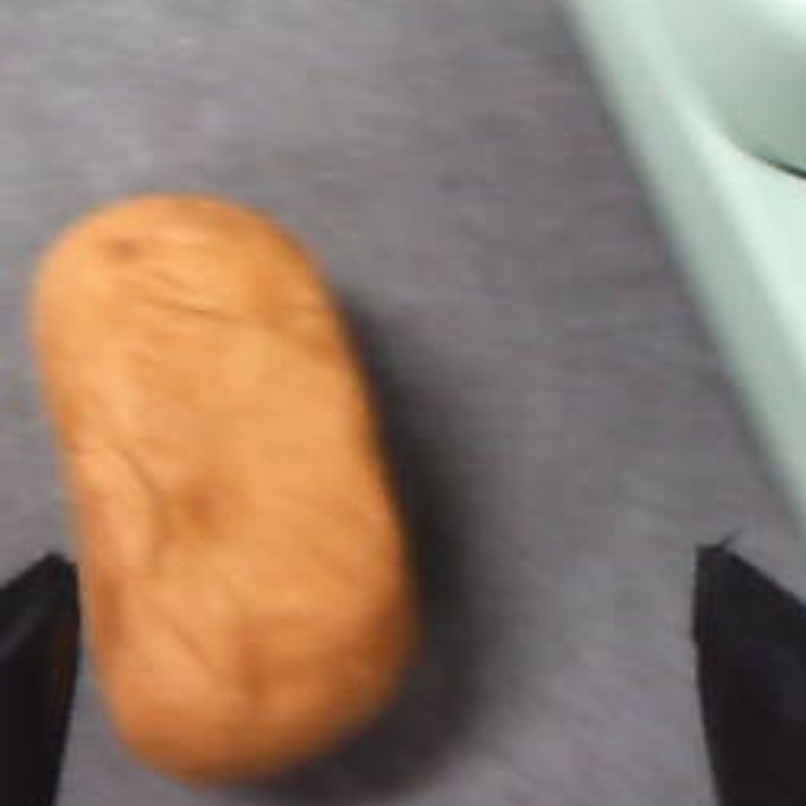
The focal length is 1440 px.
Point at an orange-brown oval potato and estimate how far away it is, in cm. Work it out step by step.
Position in the image: (247, 596)
Endpoints: (173, 195), (281, 770)
Span in the image = sqrt((281 - 173)^2 + (770 - 195)^2) = 585 px
Actual span ≈ 8.9 cm
Depth = focal length * actual span / span in the image = 1440 * 8.9 / 585 = 21.9 cm
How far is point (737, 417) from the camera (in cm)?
26.6
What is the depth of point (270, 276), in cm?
22.4
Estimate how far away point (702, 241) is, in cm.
23.5
